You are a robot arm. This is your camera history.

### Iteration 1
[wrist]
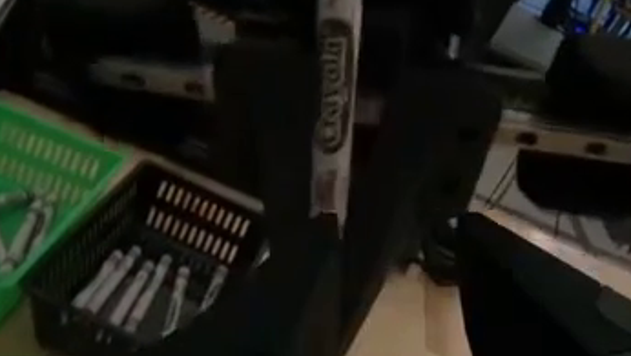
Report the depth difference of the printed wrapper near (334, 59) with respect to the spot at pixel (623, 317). 5.0 centimetres
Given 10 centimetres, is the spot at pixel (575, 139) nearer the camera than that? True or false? false
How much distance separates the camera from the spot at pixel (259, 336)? 6.4 centimetres
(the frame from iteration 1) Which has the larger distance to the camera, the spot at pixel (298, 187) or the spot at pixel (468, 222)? the spot at pixel (298, 187)

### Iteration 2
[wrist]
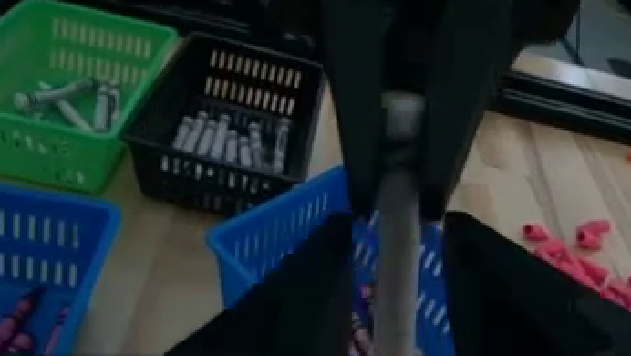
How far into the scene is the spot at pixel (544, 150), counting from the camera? 55.6 centimetres
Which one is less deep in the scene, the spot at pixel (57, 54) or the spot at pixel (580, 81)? the spot at pixel (57, 54)
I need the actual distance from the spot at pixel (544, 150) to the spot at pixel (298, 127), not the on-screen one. 24.8 centimetres
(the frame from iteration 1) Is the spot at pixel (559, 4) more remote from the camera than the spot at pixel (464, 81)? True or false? true
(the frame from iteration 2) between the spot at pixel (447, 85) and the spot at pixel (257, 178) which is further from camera the spot at pixel (257, 178)
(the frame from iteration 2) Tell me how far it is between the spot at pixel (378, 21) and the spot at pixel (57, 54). 41.8 centimetres
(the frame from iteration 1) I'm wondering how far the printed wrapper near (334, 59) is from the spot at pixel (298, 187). 4.0 centimetres
